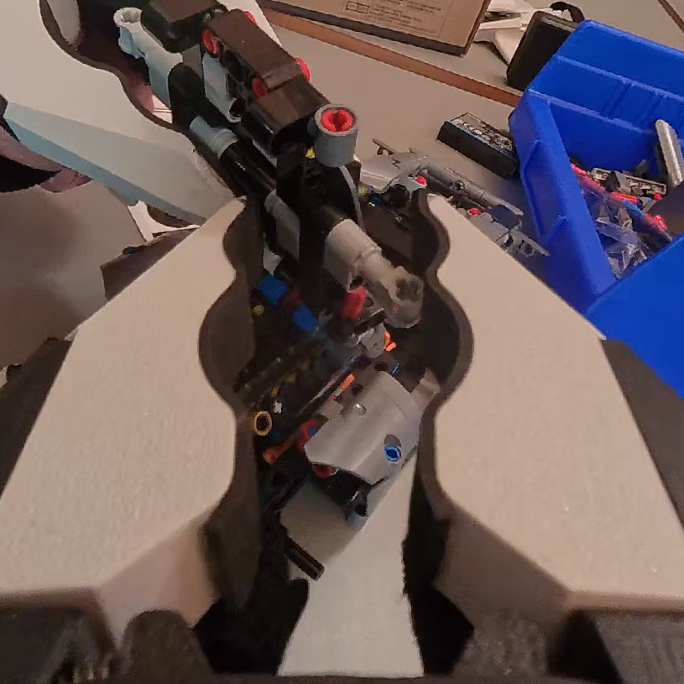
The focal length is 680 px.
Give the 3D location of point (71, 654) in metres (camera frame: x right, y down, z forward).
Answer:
(-0.024, 0.026, 0.062)

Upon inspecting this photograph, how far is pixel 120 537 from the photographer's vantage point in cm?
7.0

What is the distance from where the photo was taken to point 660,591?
0.218ft

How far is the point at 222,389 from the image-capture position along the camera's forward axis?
89mm

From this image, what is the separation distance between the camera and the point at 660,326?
0.959 ft

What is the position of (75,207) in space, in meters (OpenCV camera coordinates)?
(-0.121, -0.063, 0.302)

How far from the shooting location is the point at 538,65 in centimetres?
51.6

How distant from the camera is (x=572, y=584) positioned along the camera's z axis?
0.067 meters

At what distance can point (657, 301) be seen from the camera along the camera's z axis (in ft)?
0.921

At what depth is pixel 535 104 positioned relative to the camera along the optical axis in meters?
0.410

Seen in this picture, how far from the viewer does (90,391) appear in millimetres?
85
